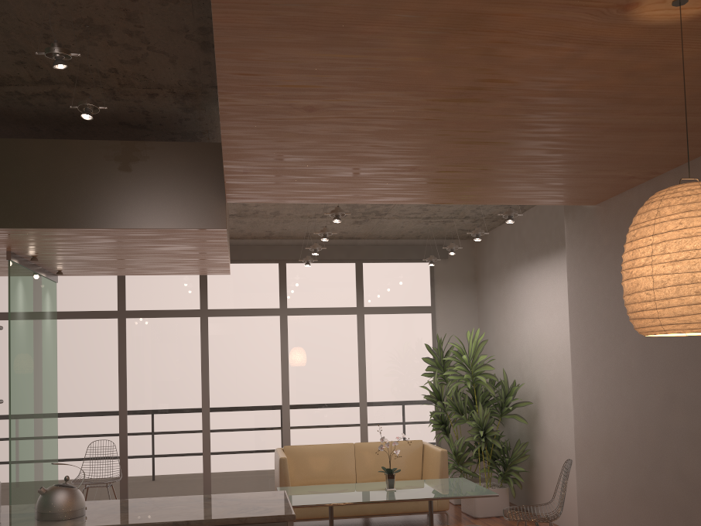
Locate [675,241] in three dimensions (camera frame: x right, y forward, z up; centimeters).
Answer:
(92, 196, 6)

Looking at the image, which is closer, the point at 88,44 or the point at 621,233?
the point at 88,44

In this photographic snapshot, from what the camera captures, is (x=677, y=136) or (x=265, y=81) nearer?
(x=265, y=81)

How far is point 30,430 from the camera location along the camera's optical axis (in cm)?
530

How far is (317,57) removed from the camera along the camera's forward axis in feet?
8.26

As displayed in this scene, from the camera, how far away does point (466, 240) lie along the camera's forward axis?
9450 mm

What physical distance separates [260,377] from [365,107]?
6210 millimetres

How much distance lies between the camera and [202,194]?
14.8ft

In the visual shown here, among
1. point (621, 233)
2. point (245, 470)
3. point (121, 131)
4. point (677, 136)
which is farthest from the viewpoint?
point (245, 470)

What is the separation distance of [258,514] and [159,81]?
2.56 metres

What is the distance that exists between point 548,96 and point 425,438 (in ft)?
22.0

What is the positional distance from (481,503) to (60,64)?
20.4 ft

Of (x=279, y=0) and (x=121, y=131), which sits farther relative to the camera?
(x=121, y=131)

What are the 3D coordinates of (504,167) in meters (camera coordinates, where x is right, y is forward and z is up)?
(0.87, 3.95, 0.53)

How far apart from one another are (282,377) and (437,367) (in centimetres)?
201

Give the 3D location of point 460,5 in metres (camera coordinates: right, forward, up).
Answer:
(0.34, 2.20, 0.79)

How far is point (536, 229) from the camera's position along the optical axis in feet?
24.8

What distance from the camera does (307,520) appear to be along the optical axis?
6.76 m

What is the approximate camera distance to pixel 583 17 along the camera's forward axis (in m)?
2.31

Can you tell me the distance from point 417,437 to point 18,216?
607 centimetres

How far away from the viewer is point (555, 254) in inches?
280

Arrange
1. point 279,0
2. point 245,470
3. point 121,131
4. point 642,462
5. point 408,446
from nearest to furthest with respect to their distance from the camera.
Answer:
point 279,0, point 642,462, point 121,131, point 408,446, point 245,470

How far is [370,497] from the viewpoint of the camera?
5.73 meters
